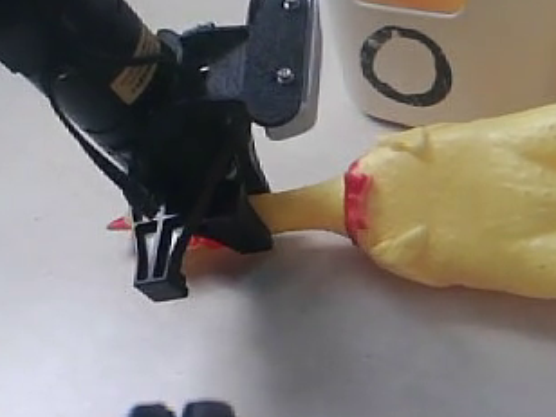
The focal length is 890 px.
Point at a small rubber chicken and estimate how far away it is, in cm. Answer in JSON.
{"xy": [504, 203], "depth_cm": 42.1}
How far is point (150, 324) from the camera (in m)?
0.51
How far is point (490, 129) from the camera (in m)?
0.44
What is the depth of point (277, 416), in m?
0.43
